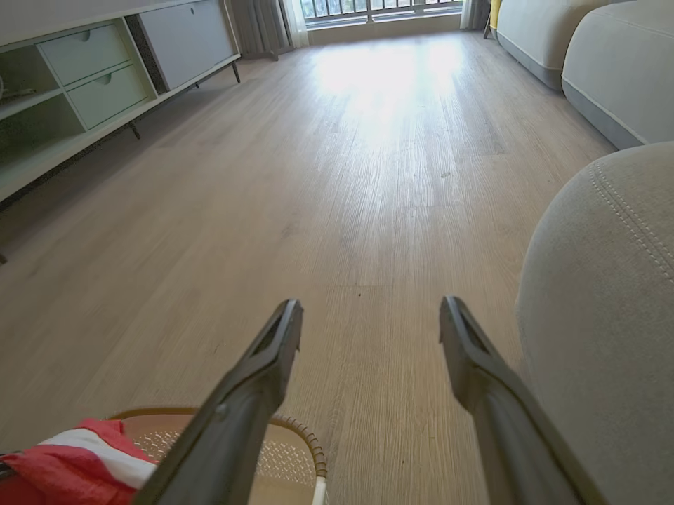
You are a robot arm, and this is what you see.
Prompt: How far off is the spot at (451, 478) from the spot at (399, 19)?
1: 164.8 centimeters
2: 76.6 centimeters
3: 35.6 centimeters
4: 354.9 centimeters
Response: 4

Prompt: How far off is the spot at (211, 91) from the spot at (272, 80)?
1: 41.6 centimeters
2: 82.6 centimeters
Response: 1

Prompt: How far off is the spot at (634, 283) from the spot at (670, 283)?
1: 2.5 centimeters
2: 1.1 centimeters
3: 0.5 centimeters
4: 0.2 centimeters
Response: 1

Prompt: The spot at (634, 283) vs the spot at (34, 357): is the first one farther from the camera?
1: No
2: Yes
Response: 1

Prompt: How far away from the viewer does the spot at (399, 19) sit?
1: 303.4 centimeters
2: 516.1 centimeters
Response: 1

